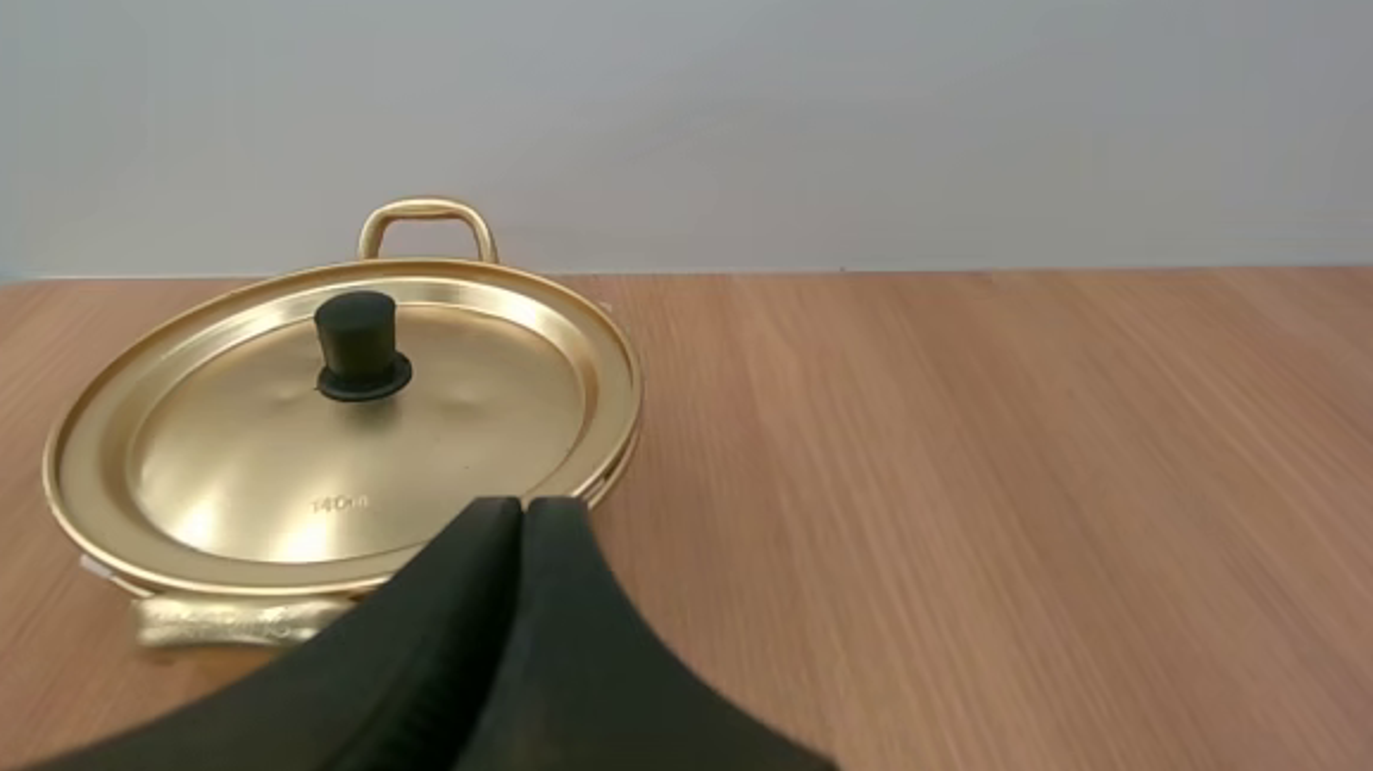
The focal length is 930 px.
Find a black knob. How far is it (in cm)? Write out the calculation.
Location: (358, 348)
Edge pixels: (360, 291), (364, 400)
Apparent span = sqrt((364 - 360)^2 + (400 - 291)^2) = 109 px
Actual span: about 3.1 cm
Depth = focal length * actual span / apparent span = 930 * 3.1 / 109 = 26.4 cm
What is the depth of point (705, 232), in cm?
49.7
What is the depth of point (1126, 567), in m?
0.313
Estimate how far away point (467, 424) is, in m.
0.258
